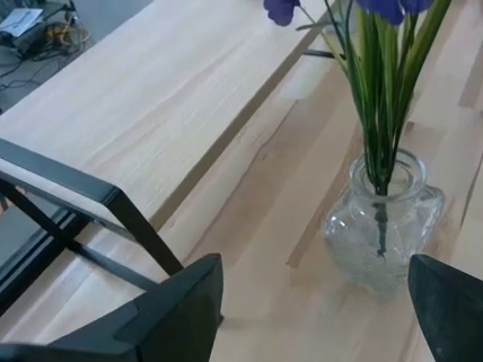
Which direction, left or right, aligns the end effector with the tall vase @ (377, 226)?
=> right
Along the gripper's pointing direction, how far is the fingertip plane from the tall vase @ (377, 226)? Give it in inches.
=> 4.5 inches
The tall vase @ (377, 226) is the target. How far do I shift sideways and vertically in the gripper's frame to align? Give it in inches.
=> right by 1.9 inches, down by 1.4 inches
